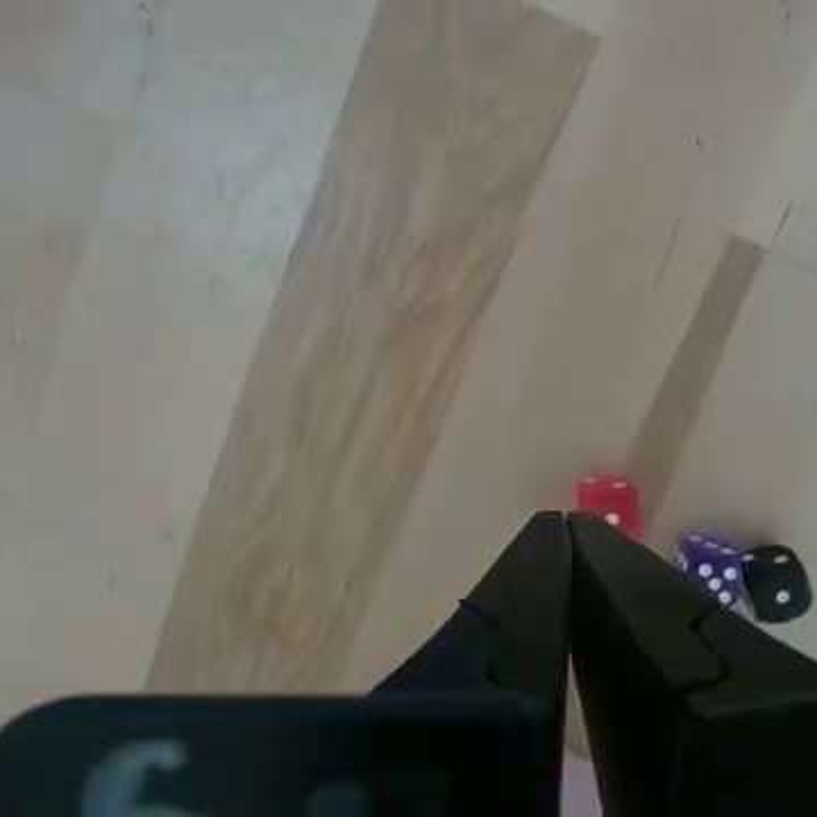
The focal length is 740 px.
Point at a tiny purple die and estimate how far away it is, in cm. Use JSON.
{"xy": [709, 559], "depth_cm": 17.2}
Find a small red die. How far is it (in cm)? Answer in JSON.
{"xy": [618, 491], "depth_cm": 17.4}
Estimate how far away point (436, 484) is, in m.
0.176
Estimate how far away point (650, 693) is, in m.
0.066
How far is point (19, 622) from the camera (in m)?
0.183
